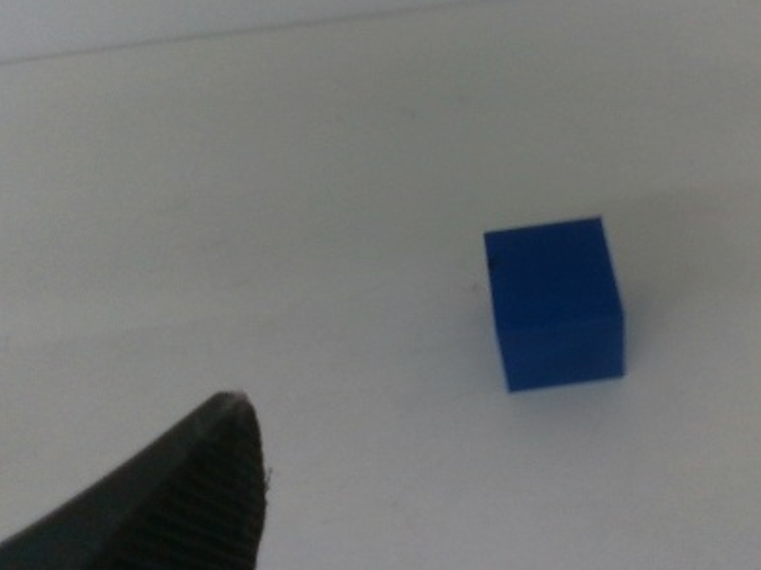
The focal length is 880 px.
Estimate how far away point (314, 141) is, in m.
0.493
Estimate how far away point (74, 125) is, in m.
0.527
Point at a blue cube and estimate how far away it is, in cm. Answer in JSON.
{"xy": [553, 302], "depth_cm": 34.1}
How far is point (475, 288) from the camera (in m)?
0.413
